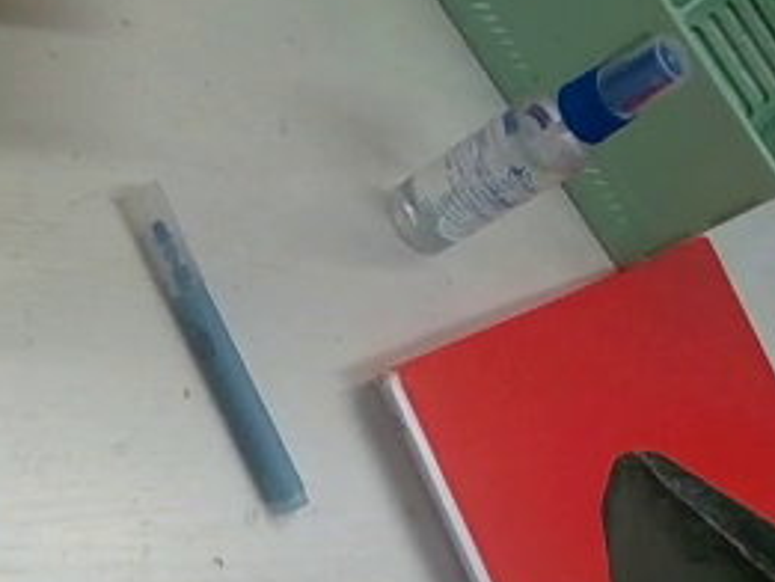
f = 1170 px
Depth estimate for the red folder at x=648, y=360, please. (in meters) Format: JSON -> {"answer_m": 0.503}
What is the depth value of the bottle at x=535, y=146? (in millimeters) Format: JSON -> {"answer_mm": 399}
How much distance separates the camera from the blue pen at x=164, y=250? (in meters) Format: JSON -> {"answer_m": 0.388}
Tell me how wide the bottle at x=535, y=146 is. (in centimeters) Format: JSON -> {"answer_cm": 2.9}
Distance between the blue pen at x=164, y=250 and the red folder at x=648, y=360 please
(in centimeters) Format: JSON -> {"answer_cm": 22.8}
